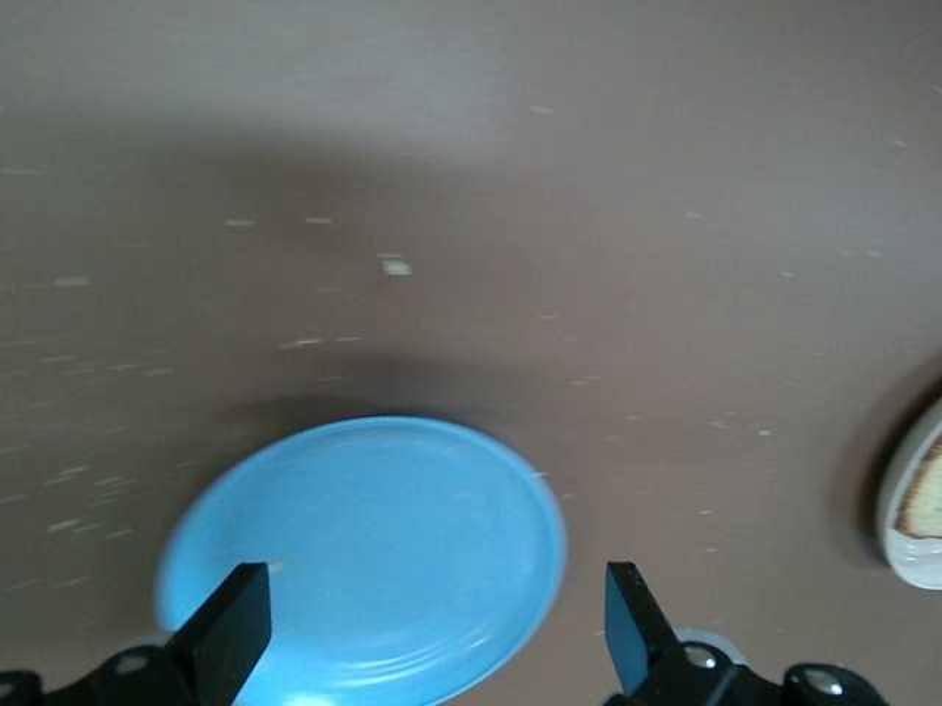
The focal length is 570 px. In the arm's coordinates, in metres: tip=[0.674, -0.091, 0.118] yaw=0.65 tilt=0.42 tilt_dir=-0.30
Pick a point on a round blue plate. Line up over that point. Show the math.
Round blue plate: at (409, 537)
Where the gripper would land: (387, 383)
Gap right in the image ≈ 0.004 m
Gap up in the image ≈ -0.090 m
Image right, in the arm's axes = (cos(yaw), sin(yaw)) = (cos(0.65), sin(0.65)) = (0.796, 0.605)
Image up, in the arm's axes = (-sin(yaw), cos(yaw)) = (-0.605, 0.796)
Move = gap right · image right + gap up · image up = 0.004 · (0.796, 0.605) + (-0.090) · (-0.605, 0.796) = (0.058, -0.069) m
Target = tip + move = (0.674, -0.091) + (0.058, -0.069) = (0.732, -0.160) m
Distance to move = √(0.058² + (-0.069)²) = 0.090 m
Lined up before moving (within 0.02 m)? 0.090 ≥ 0.02, so no
